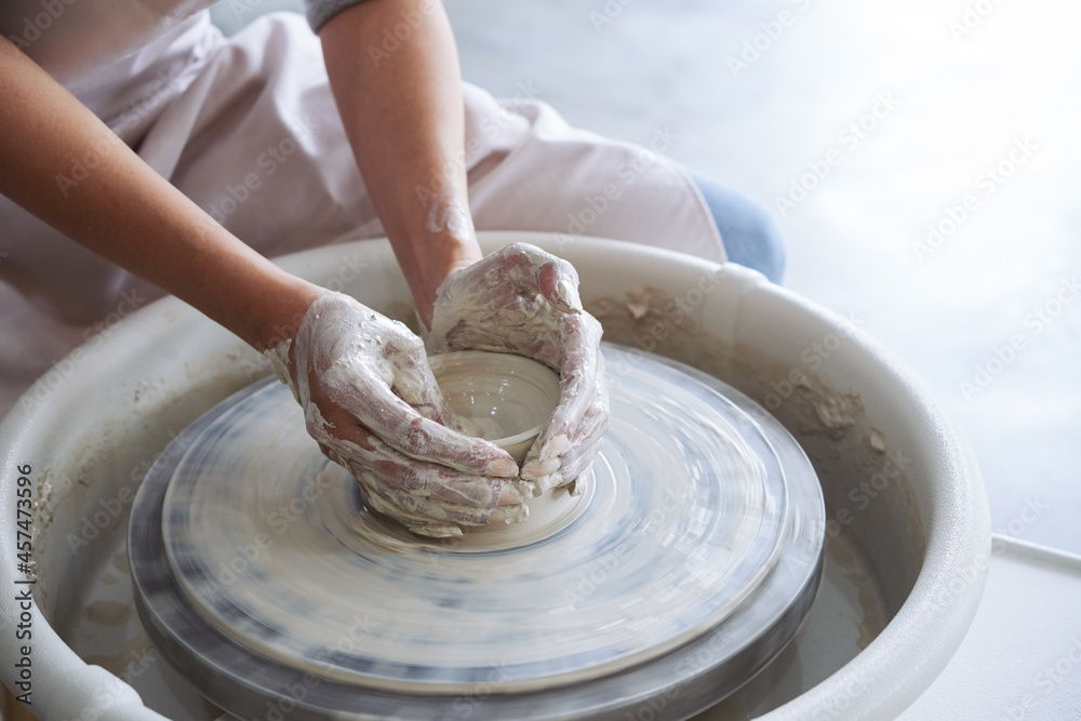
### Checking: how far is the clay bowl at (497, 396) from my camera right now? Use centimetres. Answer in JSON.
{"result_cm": 79.7}

